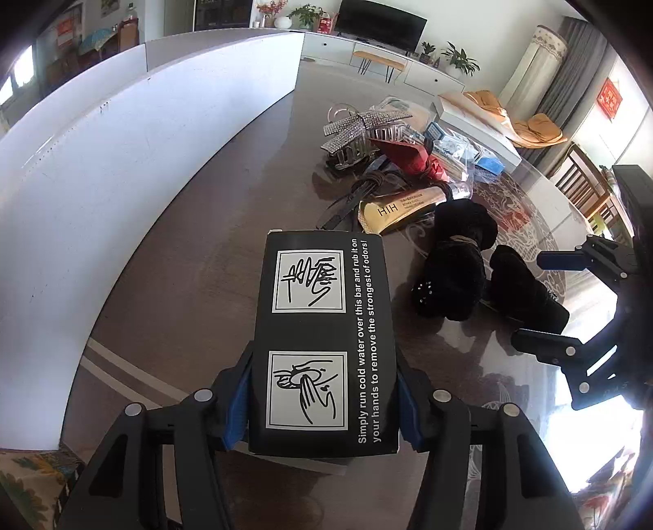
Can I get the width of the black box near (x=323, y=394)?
5.8 centimetres.
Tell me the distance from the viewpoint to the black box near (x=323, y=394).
8.9 centimetres.
